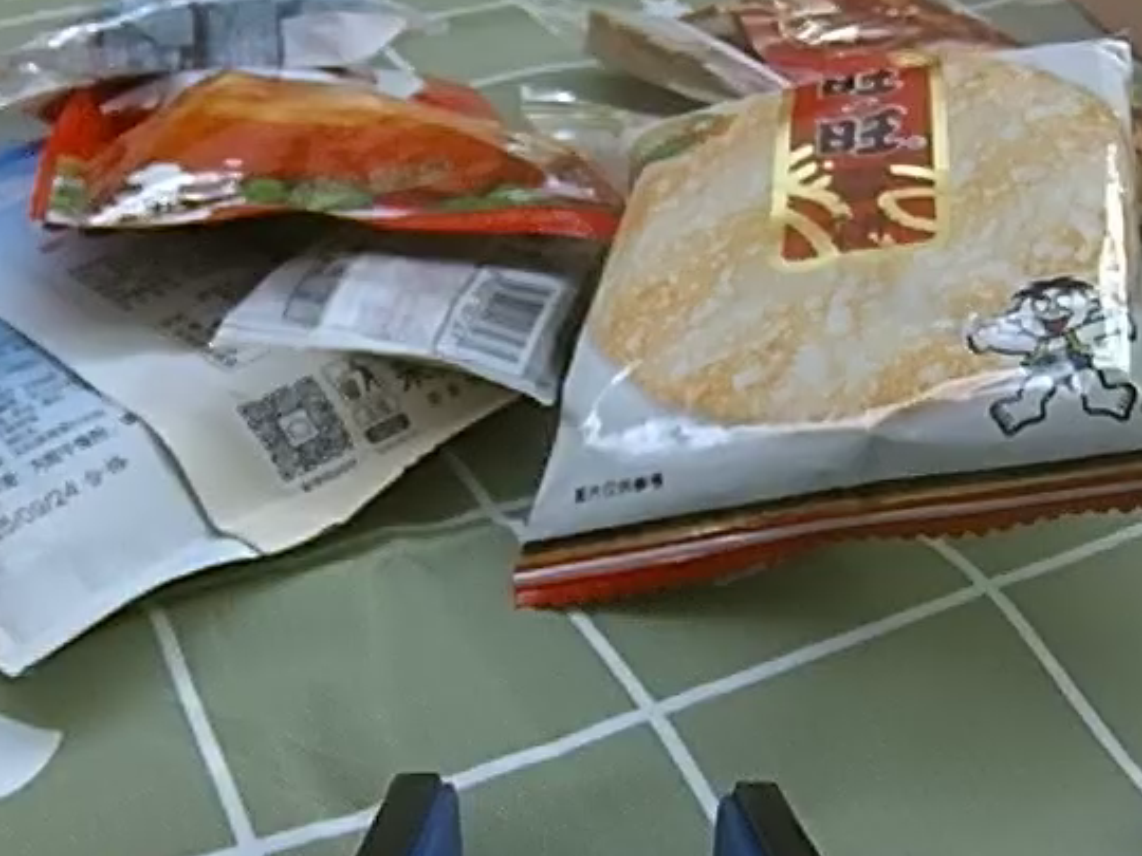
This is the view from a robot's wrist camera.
(1) Does the rice cracker packet seen at (874, 301) measure wider than 0.2 meters across?
1: Yes
2: No
Solution: 2
(2) How much distance separates the camera from the rice cracker packet seen at (874, 301)?
1: 0.40 meters
2: 0.20 meters
Solution: 2
